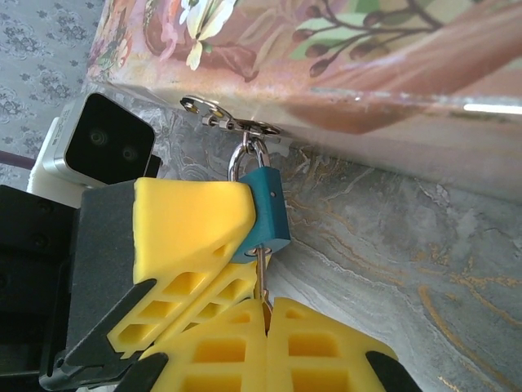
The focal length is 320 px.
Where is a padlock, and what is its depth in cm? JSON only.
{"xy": [267, 214], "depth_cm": 9.8}
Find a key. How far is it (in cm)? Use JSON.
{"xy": [261, 273], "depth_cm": 10.4}
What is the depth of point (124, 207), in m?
0.10
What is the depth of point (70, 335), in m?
0.09
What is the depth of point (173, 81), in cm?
11.4
